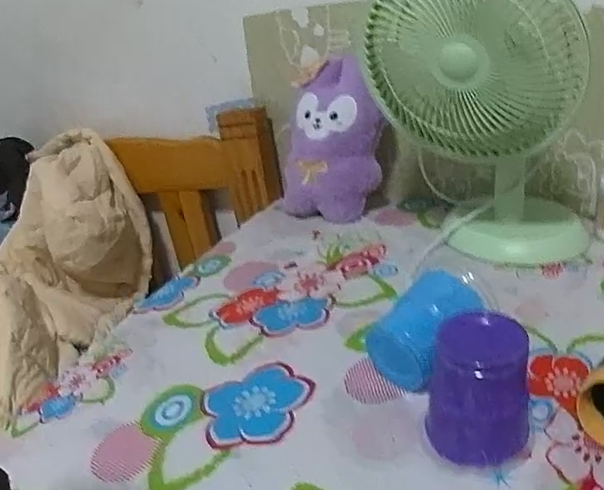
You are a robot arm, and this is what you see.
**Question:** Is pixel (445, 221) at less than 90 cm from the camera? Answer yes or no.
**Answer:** Yes.

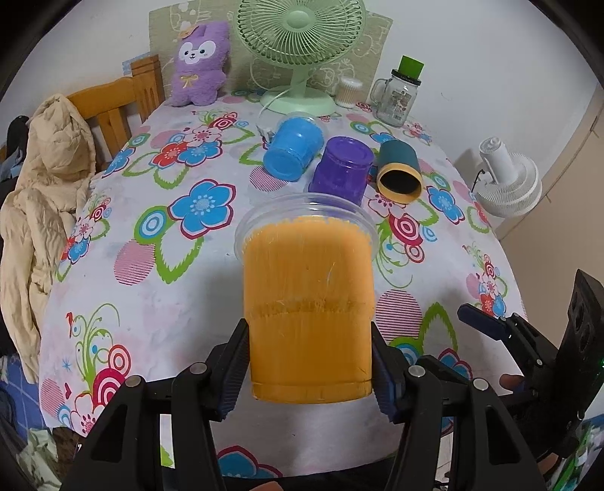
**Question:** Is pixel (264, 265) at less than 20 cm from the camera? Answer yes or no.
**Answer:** Yes.

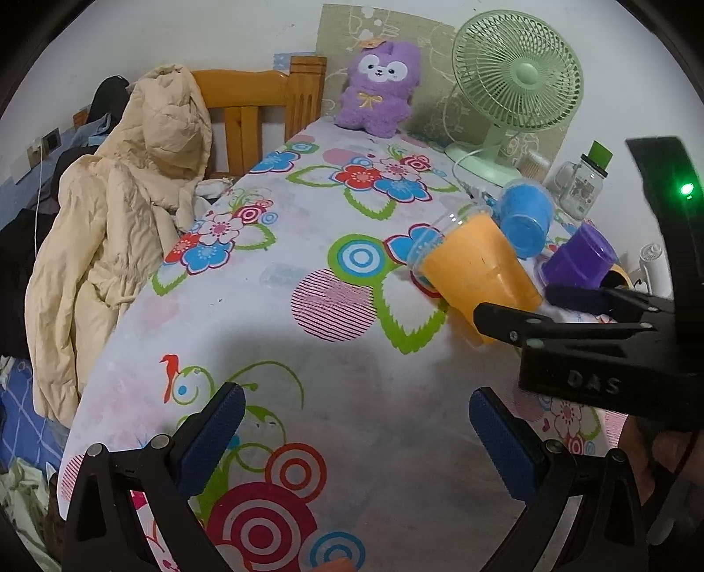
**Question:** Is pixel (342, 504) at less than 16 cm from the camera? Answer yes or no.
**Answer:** Yes.

